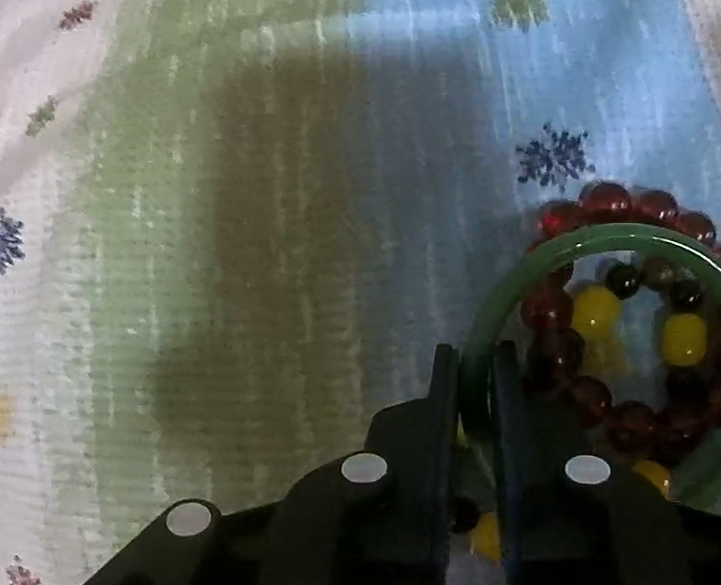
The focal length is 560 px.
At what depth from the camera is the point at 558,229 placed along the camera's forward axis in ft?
0.46

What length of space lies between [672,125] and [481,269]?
73 millimetres

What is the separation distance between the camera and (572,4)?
15.9 cm

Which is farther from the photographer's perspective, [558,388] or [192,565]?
[558,388]

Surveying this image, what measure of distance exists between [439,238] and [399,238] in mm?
11

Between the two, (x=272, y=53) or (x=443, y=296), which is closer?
(x=443, y=296)

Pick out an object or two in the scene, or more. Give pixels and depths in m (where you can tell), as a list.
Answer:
- dark blue snowflake motif [555,159]: 0.148 m
- dark red bead bracelet [647,205]
- striped cloth [281,8]: 0.182 m

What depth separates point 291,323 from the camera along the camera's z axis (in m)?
0.15

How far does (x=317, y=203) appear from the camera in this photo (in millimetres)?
159

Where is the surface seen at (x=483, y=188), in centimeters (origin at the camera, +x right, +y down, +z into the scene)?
(3.4, -2.9, 15.1)

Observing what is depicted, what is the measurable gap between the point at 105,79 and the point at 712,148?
0.697ft

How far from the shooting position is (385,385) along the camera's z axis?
143 millimetres

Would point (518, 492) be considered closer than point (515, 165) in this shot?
Yes

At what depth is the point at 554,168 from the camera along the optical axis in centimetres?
14.7

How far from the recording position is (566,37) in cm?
15.7

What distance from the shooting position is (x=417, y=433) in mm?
90

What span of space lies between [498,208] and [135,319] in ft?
0.36

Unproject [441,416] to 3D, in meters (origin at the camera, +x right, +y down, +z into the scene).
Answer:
(0.013, 0.021, 0.093)
